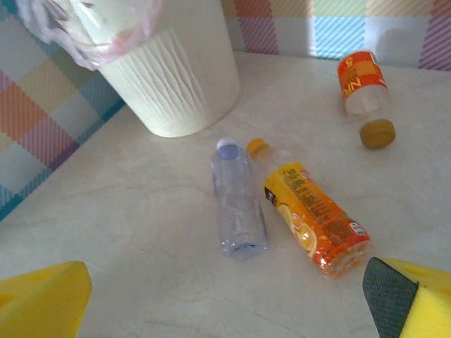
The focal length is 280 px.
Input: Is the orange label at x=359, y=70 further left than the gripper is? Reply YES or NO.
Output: NO
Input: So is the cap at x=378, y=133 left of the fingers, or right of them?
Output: right
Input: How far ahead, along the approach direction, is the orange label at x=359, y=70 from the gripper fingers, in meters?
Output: approx. 0.349 m
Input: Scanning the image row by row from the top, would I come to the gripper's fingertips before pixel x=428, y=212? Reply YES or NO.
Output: NO
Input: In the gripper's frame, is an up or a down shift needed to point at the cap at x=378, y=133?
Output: down
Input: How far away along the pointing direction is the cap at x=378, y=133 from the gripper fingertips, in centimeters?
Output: approx. 26.8 cm
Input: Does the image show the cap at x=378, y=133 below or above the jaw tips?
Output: above
